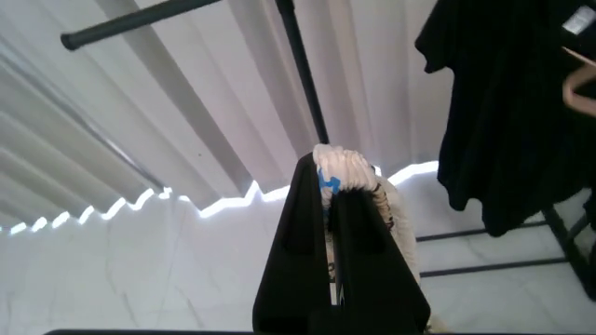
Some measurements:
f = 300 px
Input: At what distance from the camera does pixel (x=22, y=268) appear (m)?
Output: 1.651 m
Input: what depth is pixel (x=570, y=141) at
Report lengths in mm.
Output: 513 mm
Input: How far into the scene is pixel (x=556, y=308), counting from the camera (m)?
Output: 0.985 m
